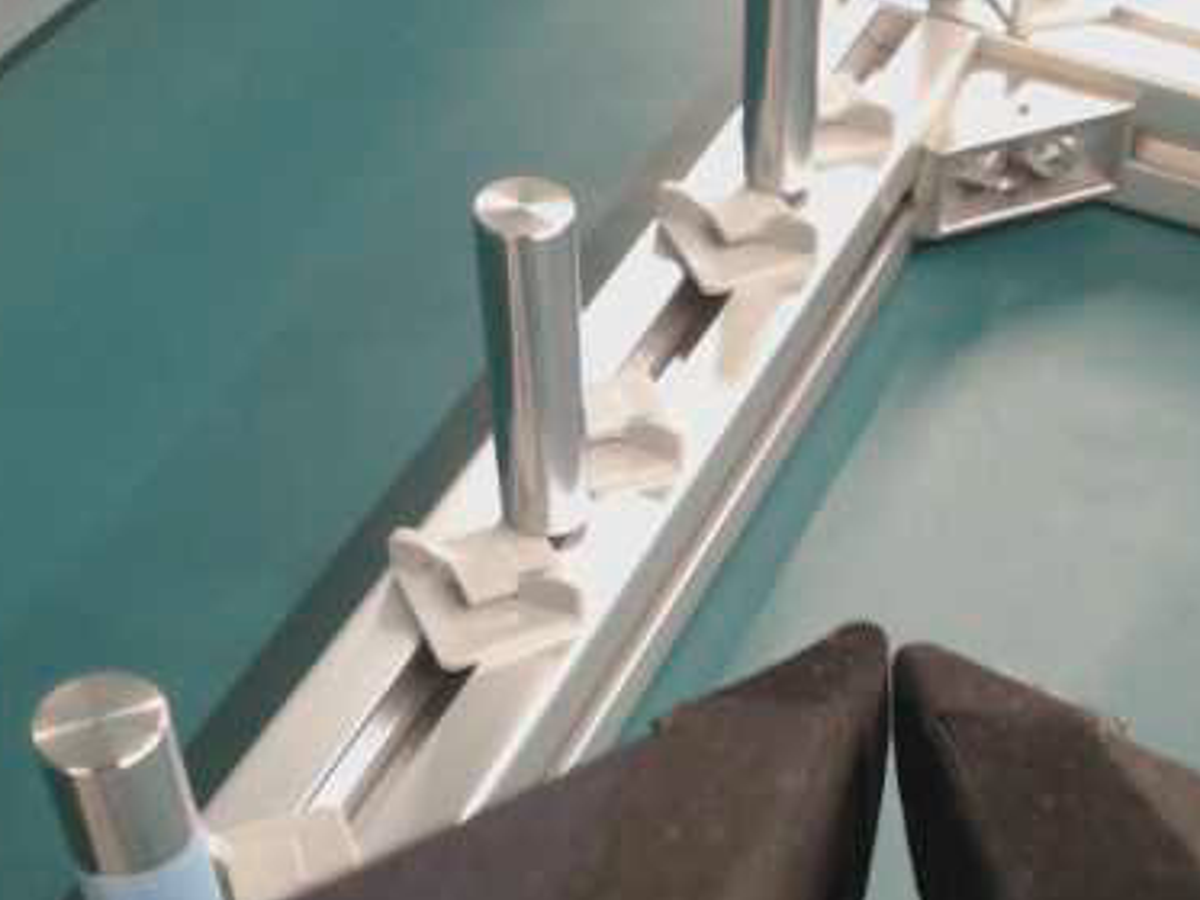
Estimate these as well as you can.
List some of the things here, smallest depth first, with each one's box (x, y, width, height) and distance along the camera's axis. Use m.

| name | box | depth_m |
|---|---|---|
| silver metal rod | [473, 177, 113, 363] | 0.228 |
| metal angle bracket | [917, 61, 215, 180] | 0.346 |

